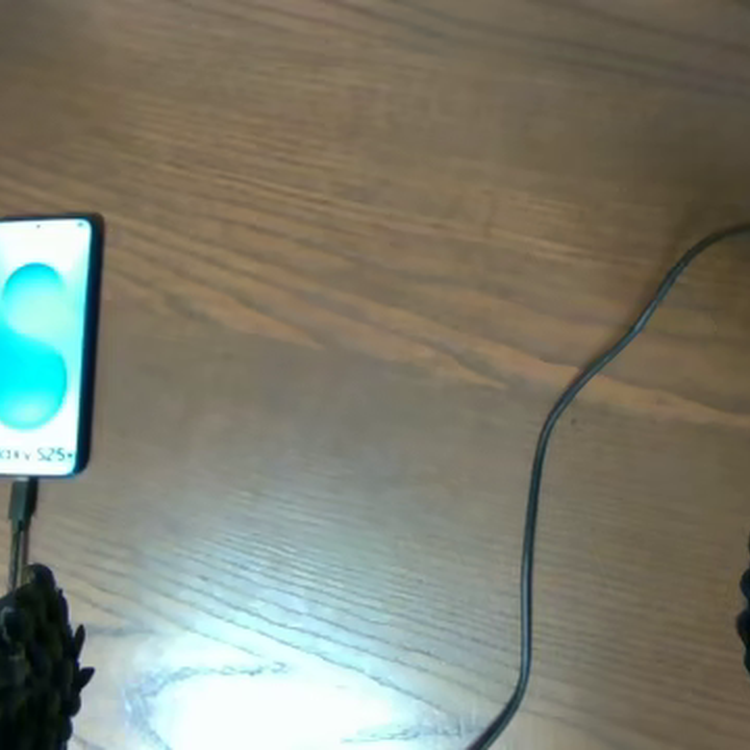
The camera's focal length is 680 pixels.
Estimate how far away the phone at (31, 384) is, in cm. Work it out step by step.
True size ≈ 15.8 cm
Edge pixels: (26, 476), (42, 217)
Size in pixels = sqrt((42 - 26)^2 + (476 - 217)^2) = 259 px
Depth = focal length * true size / size in pixels = 680 * 15.8 / 259 = 41.5 cm
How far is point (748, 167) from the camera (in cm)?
37.7
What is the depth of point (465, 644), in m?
0.364
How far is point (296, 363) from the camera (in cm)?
39.3
